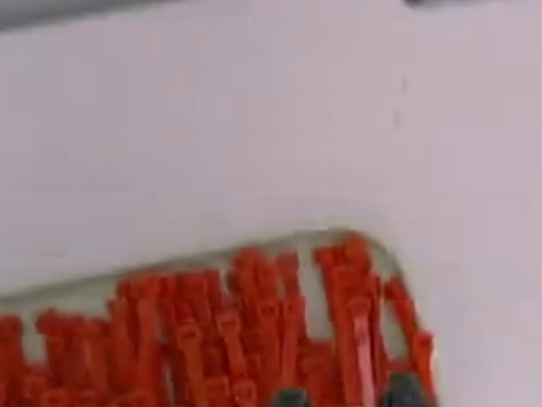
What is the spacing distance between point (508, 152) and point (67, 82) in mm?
213

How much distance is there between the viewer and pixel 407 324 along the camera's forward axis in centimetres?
32.8

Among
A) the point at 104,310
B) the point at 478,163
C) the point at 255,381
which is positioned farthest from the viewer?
the point at 478,163

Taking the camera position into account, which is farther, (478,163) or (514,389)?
(478,163)

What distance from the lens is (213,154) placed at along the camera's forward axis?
37.0 cm

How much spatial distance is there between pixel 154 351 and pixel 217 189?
0.257ft

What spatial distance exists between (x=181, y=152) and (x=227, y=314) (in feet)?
0.276

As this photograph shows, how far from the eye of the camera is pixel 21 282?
13.93 inches

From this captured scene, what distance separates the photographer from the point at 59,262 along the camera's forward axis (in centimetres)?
35.7

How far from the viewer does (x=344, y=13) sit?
0.390 metres

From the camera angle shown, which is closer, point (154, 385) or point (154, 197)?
point (154, 385)

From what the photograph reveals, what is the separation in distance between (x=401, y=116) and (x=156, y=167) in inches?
4.60

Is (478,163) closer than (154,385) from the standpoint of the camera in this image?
No

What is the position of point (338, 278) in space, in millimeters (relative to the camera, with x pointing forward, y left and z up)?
(337, -29, -31)

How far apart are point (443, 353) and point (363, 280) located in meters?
0.047

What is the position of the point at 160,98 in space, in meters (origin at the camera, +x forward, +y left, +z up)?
(0.380, 0.052, 0.051)

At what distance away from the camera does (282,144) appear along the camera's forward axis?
0.370 m

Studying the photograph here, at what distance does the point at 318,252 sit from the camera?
0.341 m

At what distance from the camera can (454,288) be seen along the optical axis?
346mm

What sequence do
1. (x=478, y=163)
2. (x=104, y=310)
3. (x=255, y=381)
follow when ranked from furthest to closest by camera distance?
(x=478, y=163) > (x=104, y=310) > (x=255, y=381)

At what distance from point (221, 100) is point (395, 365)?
0.147m

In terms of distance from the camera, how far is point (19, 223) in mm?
364

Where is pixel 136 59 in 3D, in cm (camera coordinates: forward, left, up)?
(38.7, 6.5, 7.0)
